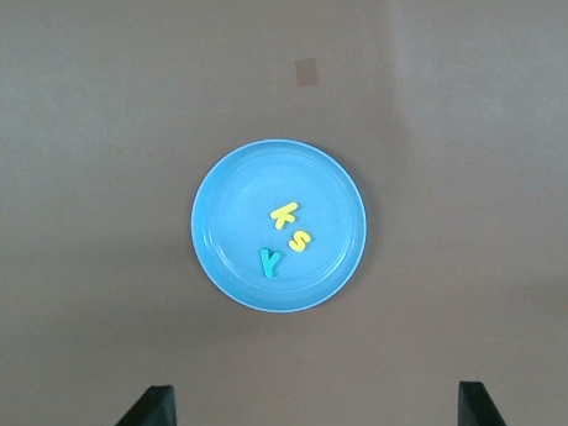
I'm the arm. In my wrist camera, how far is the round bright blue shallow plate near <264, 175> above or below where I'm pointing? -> Offset is 2.7 in up.
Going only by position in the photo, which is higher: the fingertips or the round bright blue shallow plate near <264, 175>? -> The round bright blue shallow plate near <264, 175> is higher in the photo.
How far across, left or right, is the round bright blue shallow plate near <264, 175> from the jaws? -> I'd say 3.5 in to the left.
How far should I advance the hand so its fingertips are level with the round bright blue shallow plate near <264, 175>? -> I'd say 15.6 in.
